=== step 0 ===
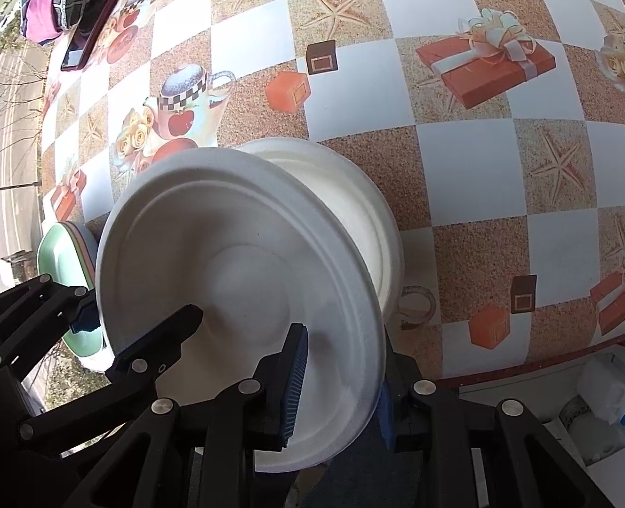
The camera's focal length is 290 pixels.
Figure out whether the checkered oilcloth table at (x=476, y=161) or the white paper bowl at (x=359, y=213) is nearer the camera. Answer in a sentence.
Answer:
The white paper bowl is nearer the lens.
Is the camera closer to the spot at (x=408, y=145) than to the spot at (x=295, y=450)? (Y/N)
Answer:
N.
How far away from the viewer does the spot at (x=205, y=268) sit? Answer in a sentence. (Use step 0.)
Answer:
That's 141mm.
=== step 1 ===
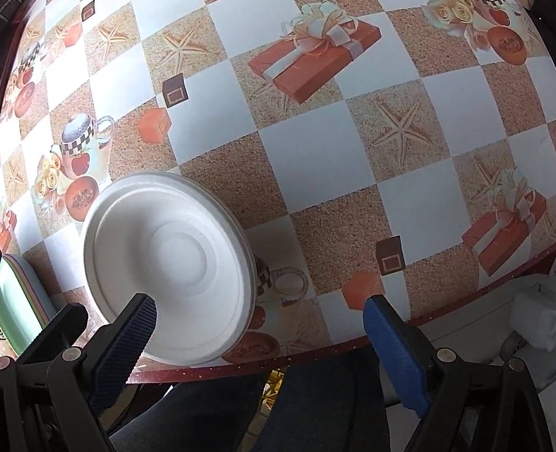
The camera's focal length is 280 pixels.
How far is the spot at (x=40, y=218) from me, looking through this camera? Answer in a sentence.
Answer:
It's about 224mm away.
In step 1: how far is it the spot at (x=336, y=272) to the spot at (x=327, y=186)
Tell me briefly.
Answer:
About 62mm apart.
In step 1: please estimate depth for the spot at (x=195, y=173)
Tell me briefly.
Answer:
Roughly 198mm.
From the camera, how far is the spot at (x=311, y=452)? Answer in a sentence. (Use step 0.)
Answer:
The camera is 96mm from the spot at (x=311, y=452).
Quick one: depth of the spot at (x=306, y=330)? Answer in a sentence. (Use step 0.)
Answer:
It's 118mm away.
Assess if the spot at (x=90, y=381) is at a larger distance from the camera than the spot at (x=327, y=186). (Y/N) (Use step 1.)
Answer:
N.
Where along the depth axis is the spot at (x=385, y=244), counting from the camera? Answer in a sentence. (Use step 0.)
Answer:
It's roughly 125mm from the lens.
